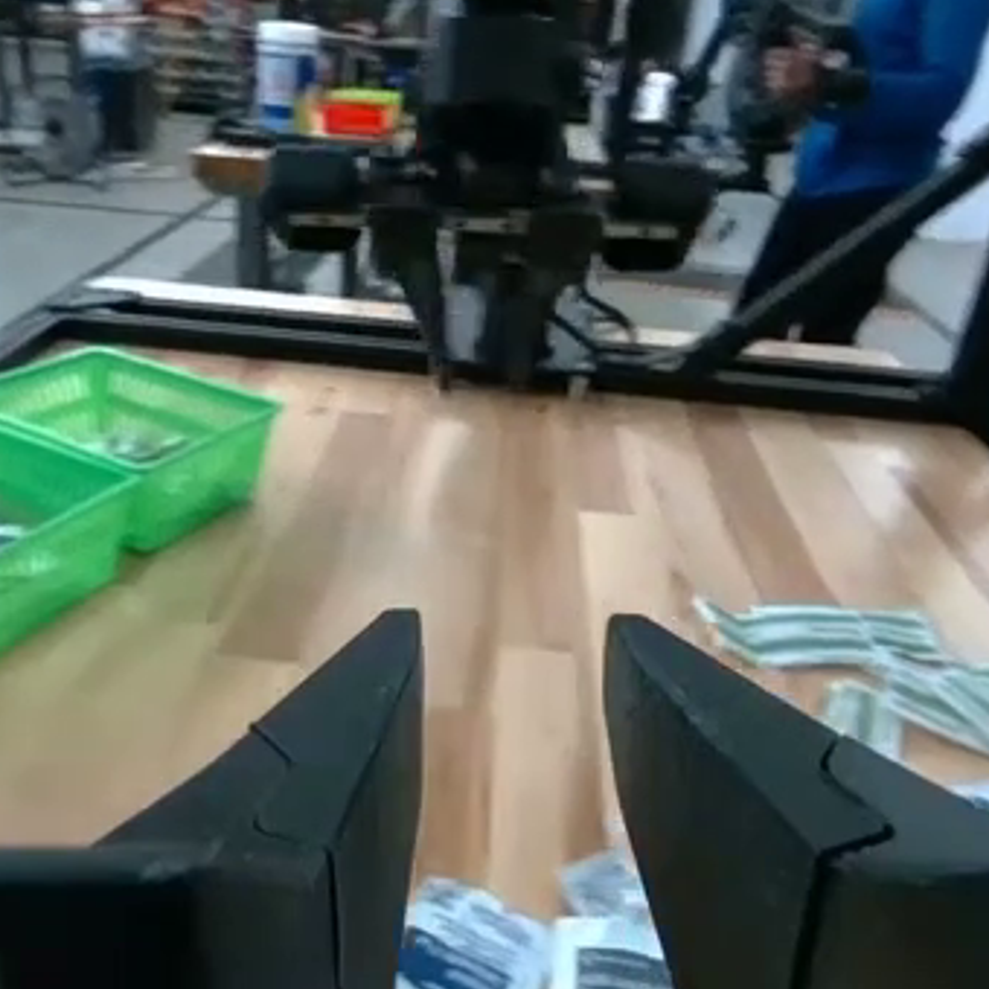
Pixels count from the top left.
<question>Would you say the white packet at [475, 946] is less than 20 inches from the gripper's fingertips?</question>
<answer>yes</answer>
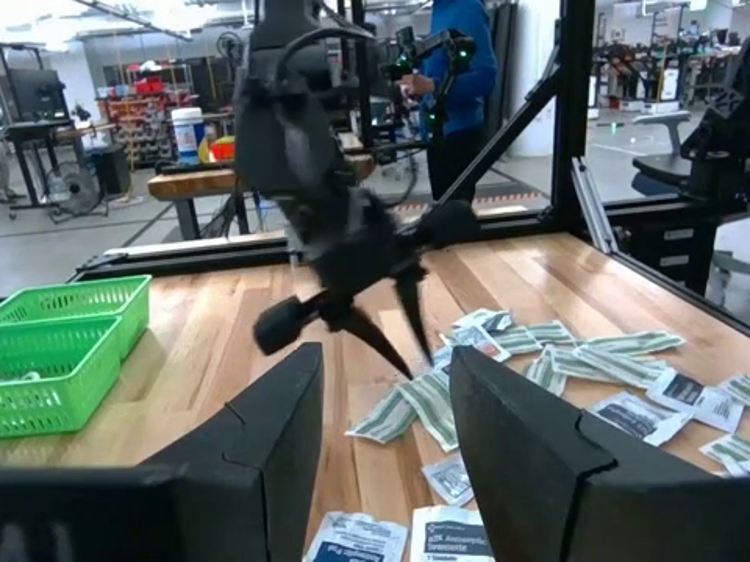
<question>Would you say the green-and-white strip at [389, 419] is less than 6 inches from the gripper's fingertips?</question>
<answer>no</answer>
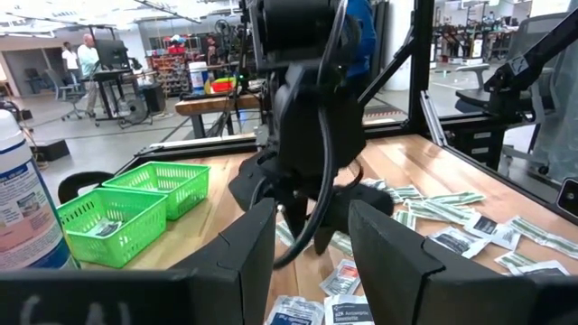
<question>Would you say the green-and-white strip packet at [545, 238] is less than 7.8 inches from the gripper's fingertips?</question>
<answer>no</answer>
